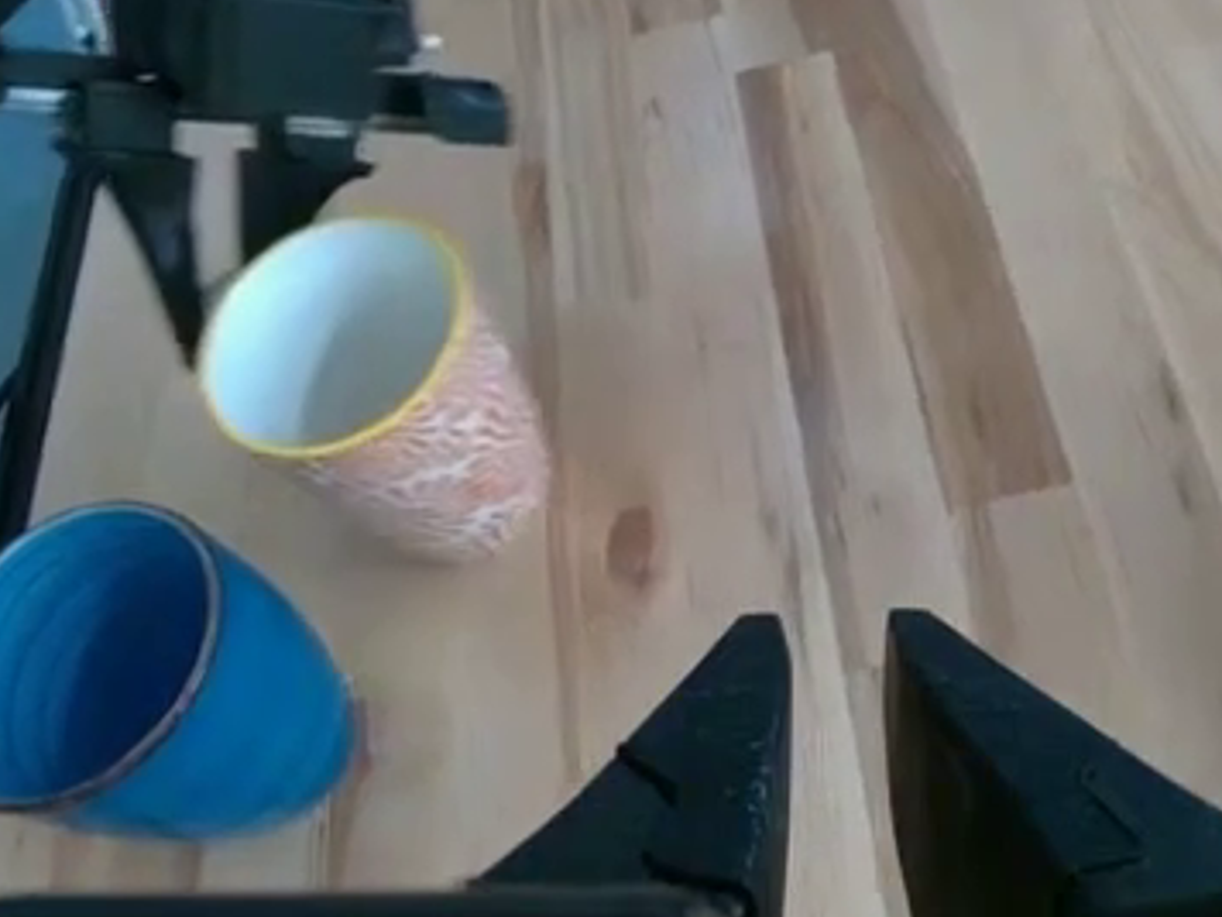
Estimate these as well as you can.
- Test: the orange mug at 362,382 width greater than 2in?
- Yep.
- So how long's the orange mug at 362,382?
- 4.6in.
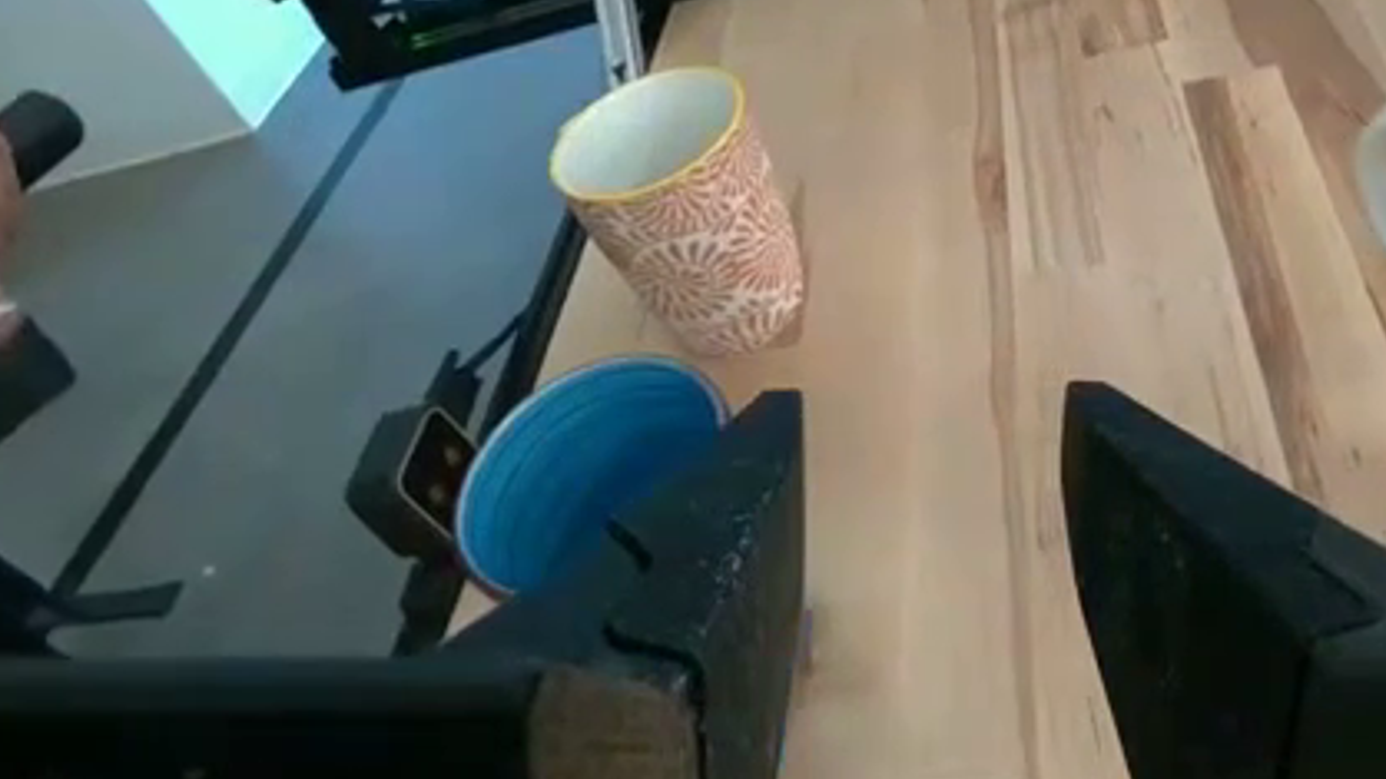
- Test: the mug at 727,233 width greater than 6in?
- Nope.
- So how long's the mug at 727,233?
- 5.0in.
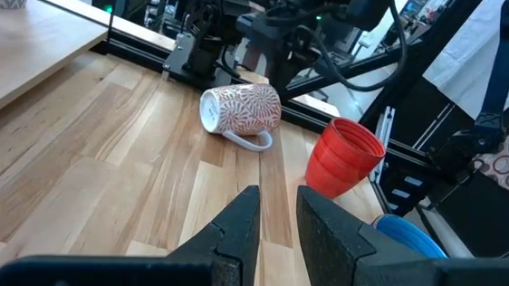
- Test: the patterned mug at 239,106 width greater than 9.8in?
- Nope.
